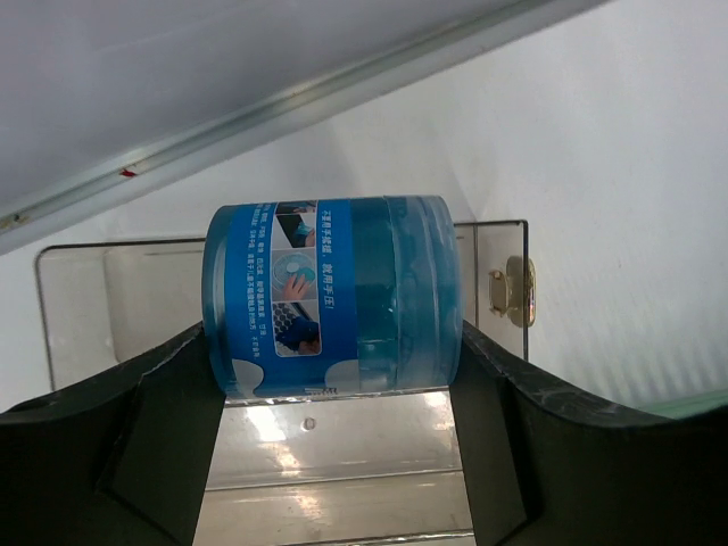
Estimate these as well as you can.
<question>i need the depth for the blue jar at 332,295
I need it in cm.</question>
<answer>11.1</answer>
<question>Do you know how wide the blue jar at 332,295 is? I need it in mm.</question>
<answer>67</answer>
